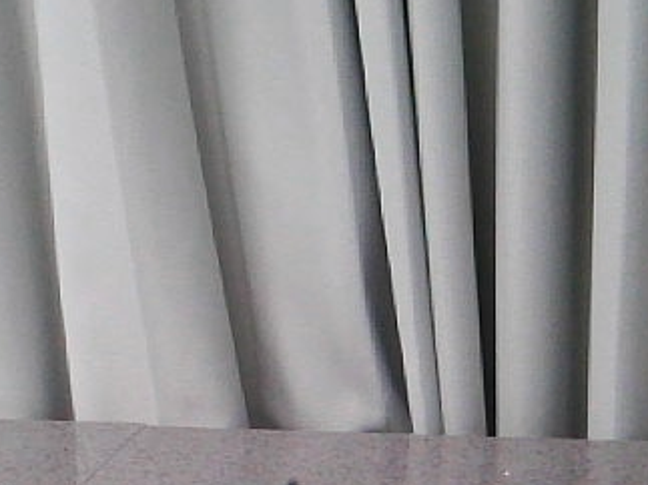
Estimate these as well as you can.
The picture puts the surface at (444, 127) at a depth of 644 mm.
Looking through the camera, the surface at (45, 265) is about 726 mm away.
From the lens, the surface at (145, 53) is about 653 mm away.
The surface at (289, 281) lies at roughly 700 mm from the camera.
